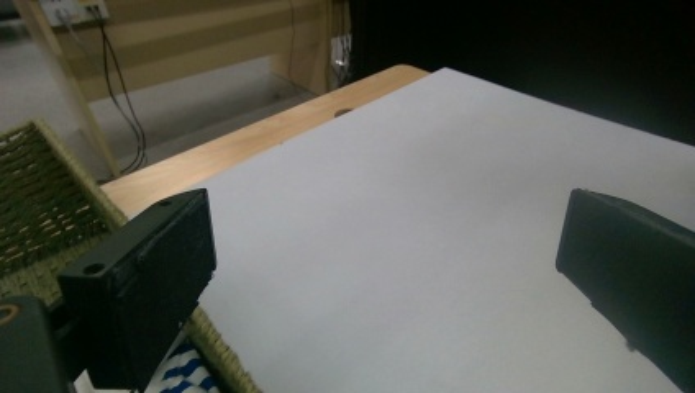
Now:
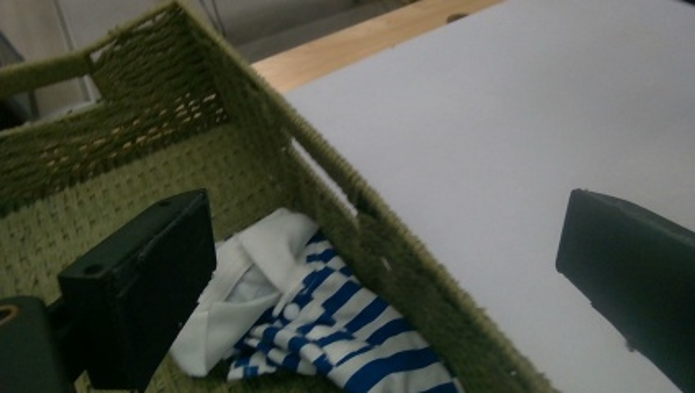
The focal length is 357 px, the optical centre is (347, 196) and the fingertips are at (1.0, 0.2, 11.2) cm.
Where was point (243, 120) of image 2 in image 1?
[114, 229]
